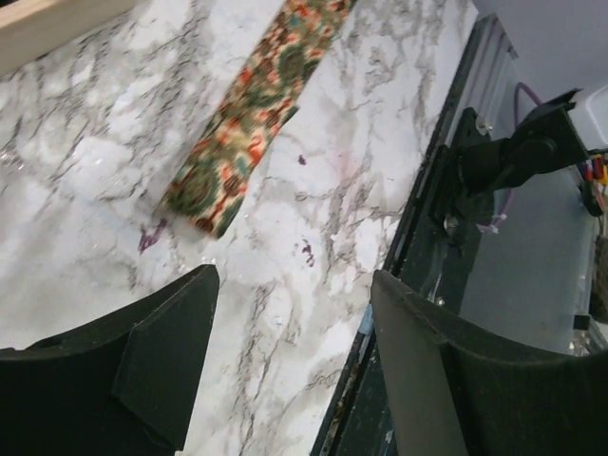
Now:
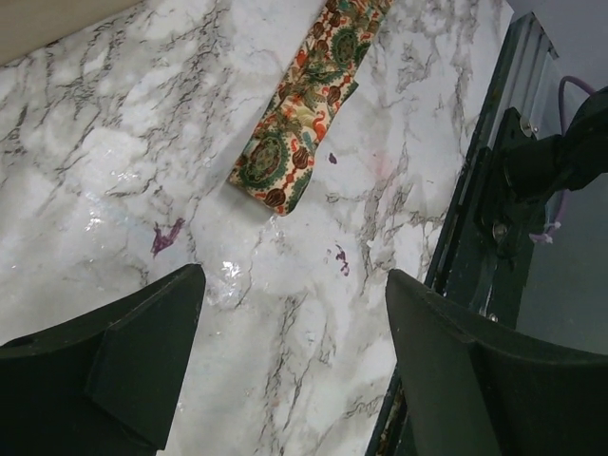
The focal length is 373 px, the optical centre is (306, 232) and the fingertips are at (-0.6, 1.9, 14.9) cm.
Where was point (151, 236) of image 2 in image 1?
[138, 235]
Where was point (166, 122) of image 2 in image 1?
[150, 129]
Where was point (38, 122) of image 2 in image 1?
[32, 132]
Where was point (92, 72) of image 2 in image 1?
[80, 84]
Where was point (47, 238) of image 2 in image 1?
[44, 241]
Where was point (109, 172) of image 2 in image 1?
[99, 178]
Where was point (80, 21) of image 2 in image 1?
[69, 35]
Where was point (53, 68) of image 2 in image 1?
[44, 81]
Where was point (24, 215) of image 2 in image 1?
[23, 220]
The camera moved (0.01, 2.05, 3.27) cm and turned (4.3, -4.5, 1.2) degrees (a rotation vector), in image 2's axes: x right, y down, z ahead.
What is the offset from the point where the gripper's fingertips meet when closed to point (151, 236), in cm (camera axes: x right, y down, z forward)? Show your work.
Same point in image 1: (138, 235)
Lens distortion: small
Corrected for the turn = (138, 235) rotated by (-4.3, 4.5, -1.2) degrees = (172, 266)
Parallax in y = 266 - 236 = 30 px
Pixels from centre = 266 - 232 = 34 px
Depth = (focal length × move down - pixels from centre × move ahead) / parallax = (373 × 2.05 - 34 × 3.27) / 30 = (764.65 - 111.18) / 30 = 653.47 / 30 = 21.8 cm
Right of the camera = (x - centre x) × depth / focal length = (151 - 306) × 21.8 / 373 = -9.1 cm
Down from the camera = (y - centre y) × depth / focal length = (236 - 232) × 21.8 / 373 = 0.2 cm
From the fingertips = (right, down, depth) - fingertips = (-9.1, 0.2, 21.8) - (-0.6, 1.9, 14.9) = (-8.5, -1.7, 6.9) cm
Would the fingertips close on that exact spot? no
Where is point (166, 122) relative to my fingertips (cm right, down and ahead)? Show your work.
Same point in image 1: (150, 129)
Lens distortion: small
Corrected for the turn = (150, 129) rotated by (-4.3, 4.5, -1.2) degrees = (184, 164)
Parallax in y = 164 - 122 = 42 px
Pixels from centre = 164 - 232 = -68 px
Depth = (focal length × move down - pixels from centre × move ahead) / parallax = (373 × 2.05 - (-68) × 3.27) / 42 = (764.65 - (-222.36)) / 42 = 987.01 / 42 = 23.5 cm
Right of the camera = (x - centre x) × depth / focal length = (166 - 306) × 23.5 / 373 = -8.8 cm
Down from the camera = (y - centre y) × depth / focal length = (122 - 232) × 23.5 / 373 = -6.9 cm
From the fingertips = (right, down, depth) - fingertips = (-8.8, -6.9, 23.5) - (-0.6, 1.9, 14.9) = (-8.2, -8.8, 8.6) cm
Would the fingertips close on that exact spot? no
